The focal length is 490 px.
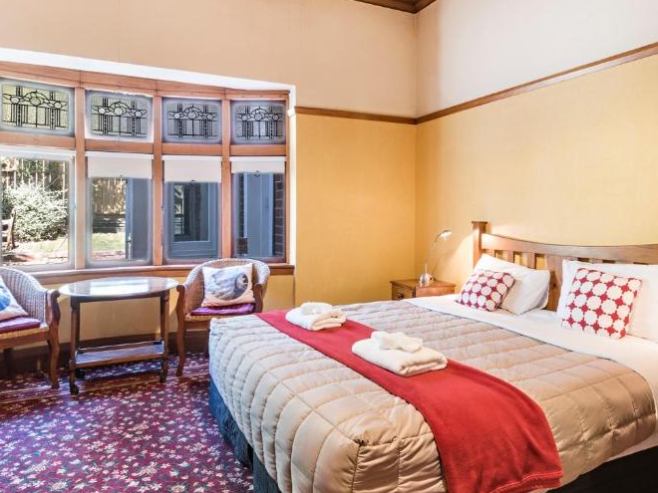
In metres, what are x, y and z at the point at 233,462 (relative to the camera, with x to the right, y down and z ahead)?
(-0.52, 1.18, 2.78)

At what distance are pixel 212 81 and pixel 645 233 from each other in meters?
3.82

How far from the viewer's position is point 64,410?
3.52 meters

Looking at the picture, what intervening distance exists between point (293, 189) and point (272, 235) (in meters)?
0.66

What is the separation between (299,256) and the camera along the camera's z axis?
4.87m

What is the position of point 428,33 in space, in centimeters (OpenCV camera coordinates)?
(105, -226, 501)

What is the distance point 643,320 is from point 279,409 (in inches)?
86.6

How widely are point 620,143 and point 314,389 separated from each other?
8.61 ft

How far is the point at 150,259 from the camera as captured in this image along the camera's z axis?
4952mm

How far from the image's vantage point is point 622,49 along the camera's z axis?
10.1 feet

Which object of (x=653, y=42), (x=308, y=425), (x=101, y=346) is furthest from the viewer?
(x=101, y=346)

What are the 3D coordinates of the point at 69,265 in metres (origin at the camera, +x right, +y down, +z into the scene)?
(-2.39, 0.17, 4.69)

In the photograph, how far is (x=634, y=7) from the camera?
300 cm

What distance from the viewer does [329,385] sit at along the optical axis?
2058mm

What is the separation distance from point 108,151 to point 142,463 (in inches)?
120

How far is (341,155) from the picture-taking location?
496 centimetres

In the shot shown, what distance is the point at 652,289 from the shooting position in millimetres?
2802

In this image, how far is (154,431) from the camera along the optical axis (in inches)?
125

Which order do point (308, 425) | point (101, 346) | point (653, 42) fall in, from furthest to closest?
point (101, 346) → point (653, 42) → point (308, 425)

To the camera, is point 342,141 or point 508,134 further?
point 342,141

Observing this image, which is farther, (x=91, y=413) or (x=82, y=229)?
(x=82, y=229)

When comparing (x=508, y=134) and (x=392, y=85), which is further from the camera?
(x=392, y=85)

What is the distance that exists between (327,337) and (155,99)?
3.32 meters
